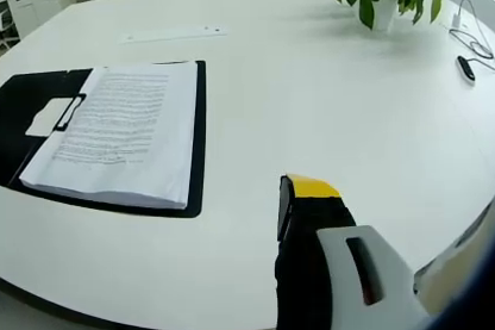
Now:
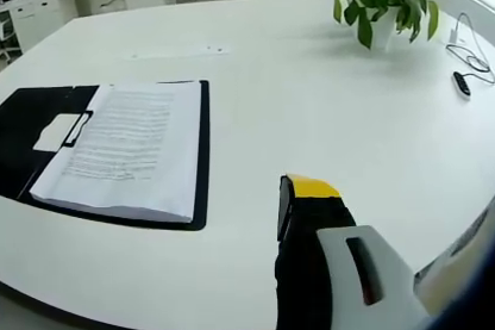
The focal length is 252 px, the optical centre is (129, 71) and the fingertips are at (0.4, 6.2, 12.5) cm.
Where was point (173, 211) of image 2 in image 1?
[167, 197]
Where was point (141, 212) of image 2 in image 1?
[133, 198]
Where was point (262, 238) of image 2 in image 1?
[262, 227]
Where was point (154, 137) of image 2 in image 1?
[147, 118]
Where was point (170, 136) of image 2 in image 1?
[164, 117]
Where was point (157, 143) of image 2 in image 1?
[151, 125]
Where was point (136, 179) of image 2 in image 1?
[127, 162]
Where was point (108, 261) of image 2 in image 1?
[100, 250]
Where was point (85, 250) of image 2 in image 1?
[76, 240]
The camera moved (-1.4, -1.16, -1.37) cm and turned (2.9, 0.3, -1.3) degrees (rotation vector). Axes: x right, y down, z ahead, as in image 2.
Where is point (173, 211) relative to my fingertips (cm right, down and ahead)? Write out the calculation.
In image 1: (167, 197)
Lens distortion: too large to triangulate
Estimated depth ≈ 23.8 cm
Right of the camera ≈ 4.8 cm
Down from the camera ≈ 15.2 cm
From the fingertips = (right, down, depth) - fingertips = (4.8, 15.2, 23.8) - (0.4, 6.2, 12.5) = (4.4, 9.0, 11.3) cm
Is that point where the fingertips would close? no
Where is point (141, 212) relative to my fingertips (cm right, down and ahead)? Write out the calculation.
In image 1: (133, 198)
Lens distortion: too large to triangulate
Estimated depth ≈ 25.0 cm
Right of the camera ≈ 1.3 cm
Down from the camera ≈ 15.8 cm
From the fingertips = (right, down, depth) - fingertips = (1.3, 15.8, 25.0) - (0.4, 6.2, 12.5) = (0.9, 9.6, 12.5) cm
Is that point where the fingertips would close? no
